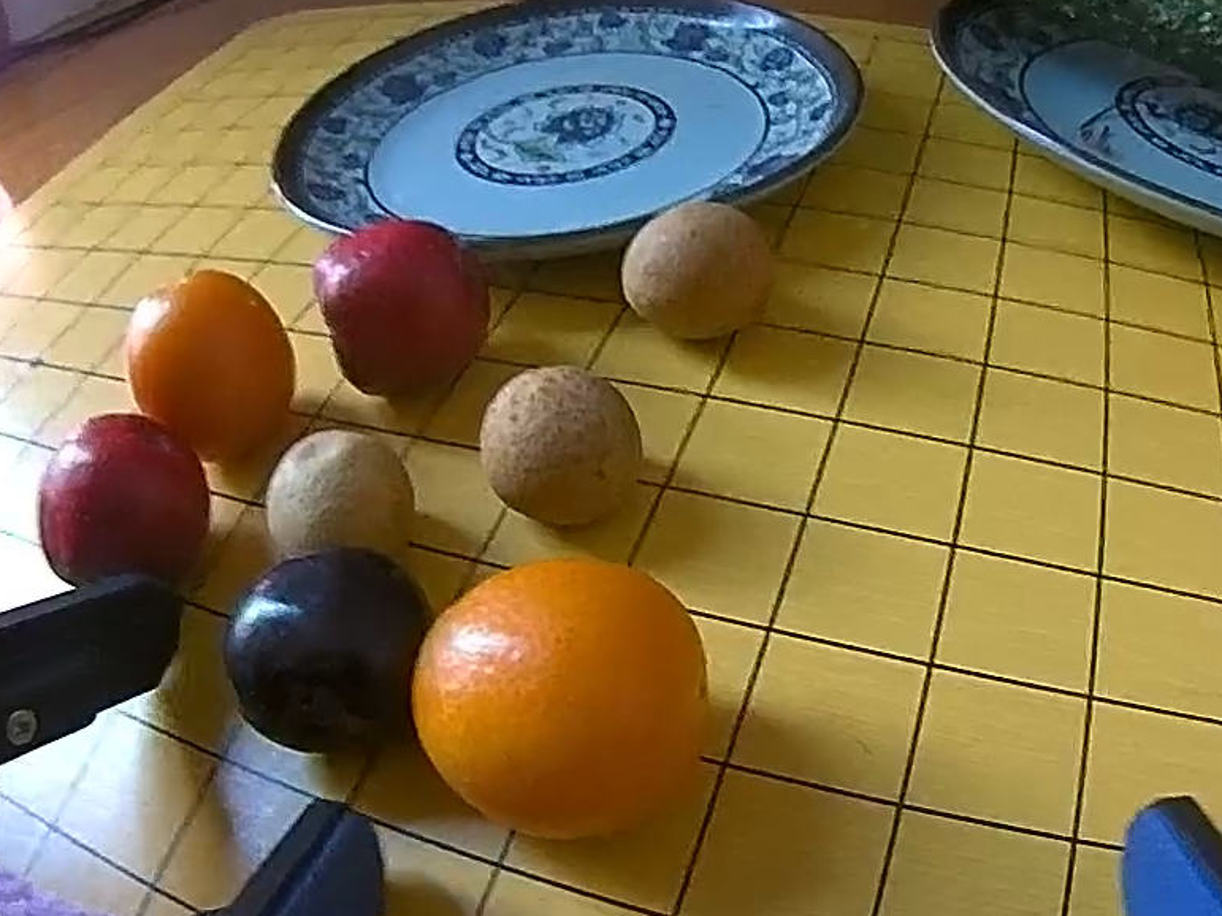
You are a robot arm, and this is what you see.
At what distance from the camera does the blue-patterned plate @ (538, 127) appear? I'd estimate 23.3 cm.
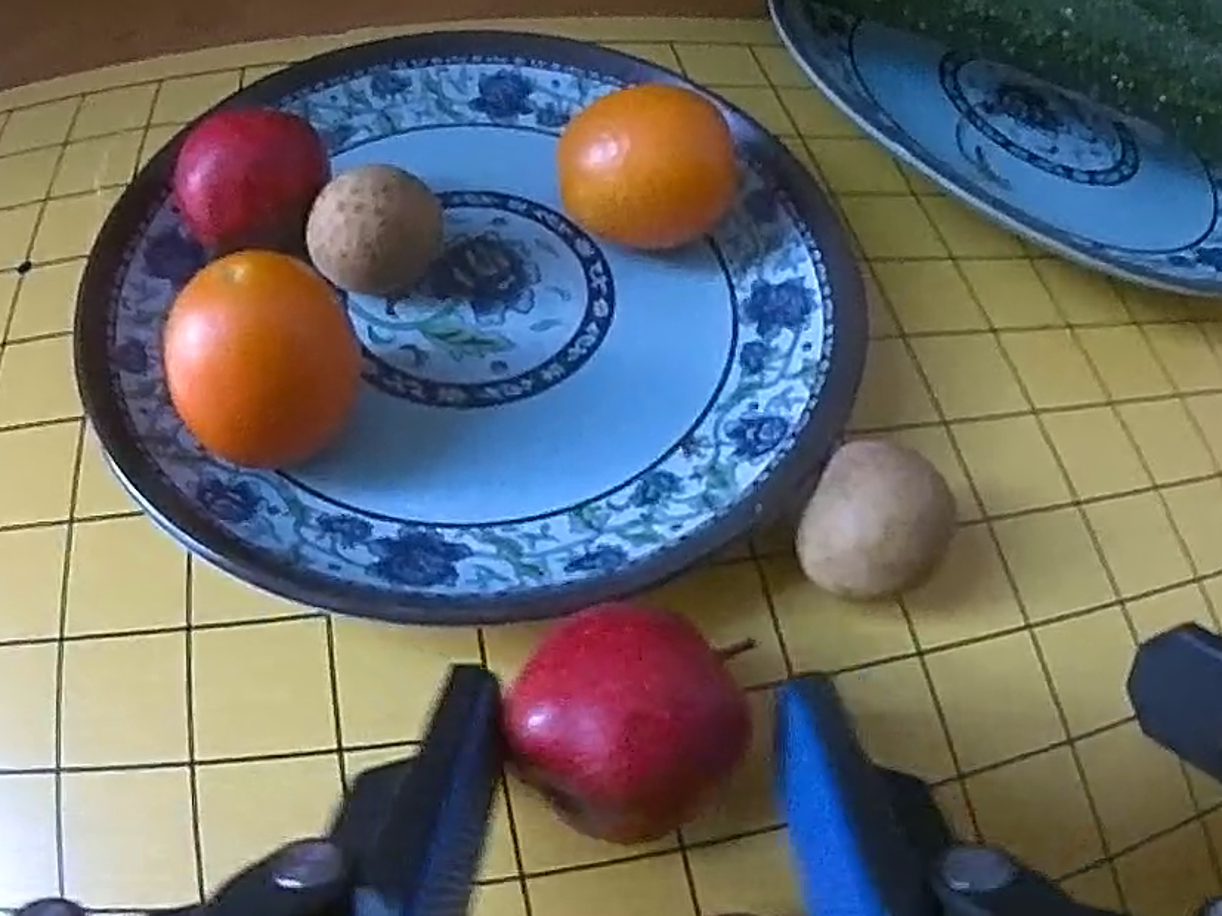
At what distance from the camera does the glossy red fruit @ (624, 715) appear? I'd estimate 10.4 cm.
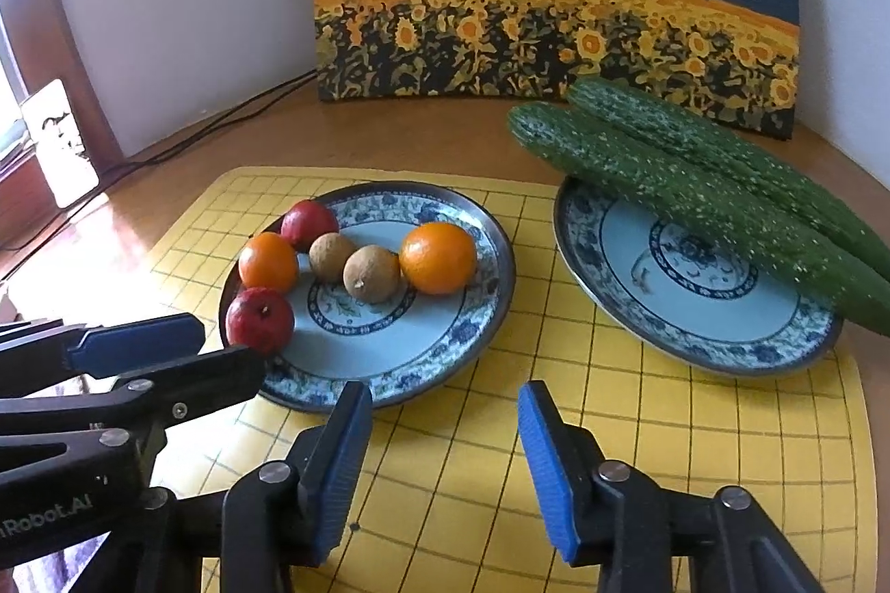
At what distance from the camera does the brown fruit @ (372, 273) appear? I'd estimate 18.5 cm.
